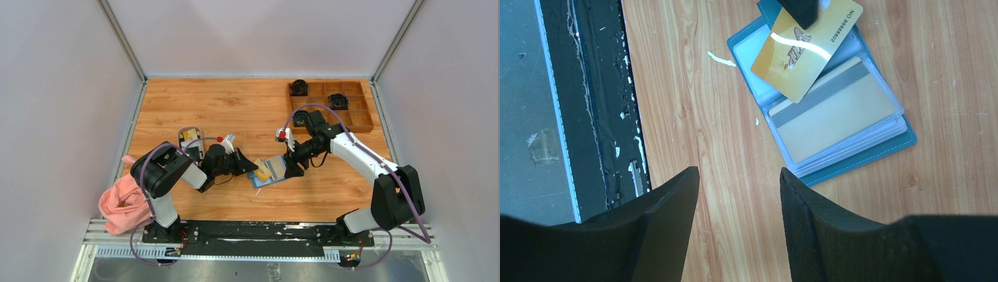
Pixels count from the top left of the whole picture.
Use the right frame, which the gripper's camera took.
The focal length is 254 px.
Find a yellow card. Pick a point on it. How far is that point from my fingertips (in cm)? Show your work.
Where the fingertips would meet: at (736, 172), depth ≈ 14.9 cm
Yellow card: at (805, 52), depth ≈ 20.5 cm
Forward = object depth - fingertip depth = 20.5 - 14.9 = 5.6 cm
Right of the fingertips ≈ 5.4 cm
Down from the fingertips ≈ -9.0 cm
Straight-line distance = sqrt(forward^2 + right^2 + down^2) = sqrt(5.6^2 + 5.4^2 + (-9.0)^2) = 11.9 cm
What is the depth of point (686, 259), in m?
0.284
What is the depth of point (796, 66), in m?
0.211
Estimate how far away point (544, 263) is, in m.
0.042
